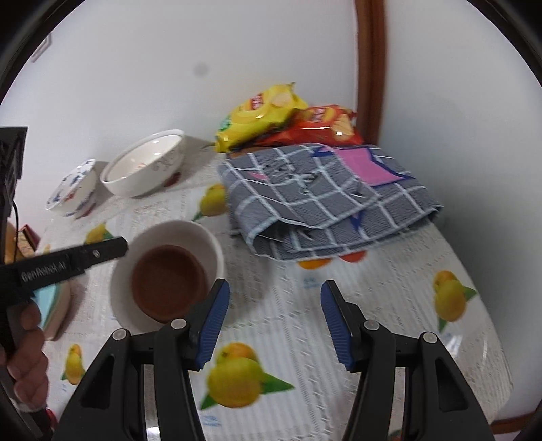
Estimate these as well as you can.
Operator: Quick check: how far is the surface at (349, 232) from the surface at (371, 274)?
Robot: Around 5.3 cm, point to point.
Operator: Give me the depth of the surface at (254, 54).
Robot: Estimated at 33.3 cm.
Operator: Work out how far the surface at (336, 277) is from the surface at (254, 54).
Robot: That's roughly 46.3 cm.
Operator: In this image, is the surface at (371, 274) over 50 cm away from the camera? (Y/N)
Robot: N
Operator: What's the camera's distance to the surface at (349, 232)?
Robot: Estimated at 22.3 cm.
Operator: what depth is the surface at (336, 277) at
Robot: That's 20.9 cm.
